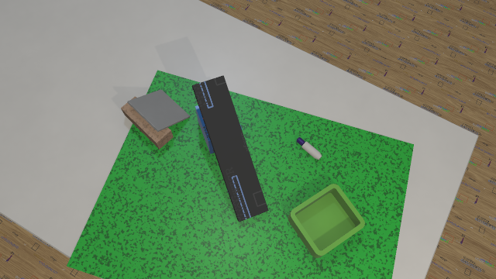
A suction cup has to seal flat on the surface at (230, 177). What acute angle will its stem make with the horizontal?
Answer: 64 deg
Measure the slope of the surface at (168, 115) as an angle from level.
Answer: 33 deg
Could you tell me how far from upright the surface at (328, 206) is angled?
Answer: 90 deg
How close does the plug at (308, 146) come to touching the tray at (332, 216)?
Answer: 0.050 metres
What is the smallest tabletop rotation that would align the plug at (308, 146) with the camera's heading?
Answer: 51 deg
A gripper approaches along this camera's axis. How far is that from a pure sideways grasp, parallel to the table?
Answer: 68 deg
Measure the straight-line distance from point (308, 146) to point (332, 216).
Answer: 0.117 metres
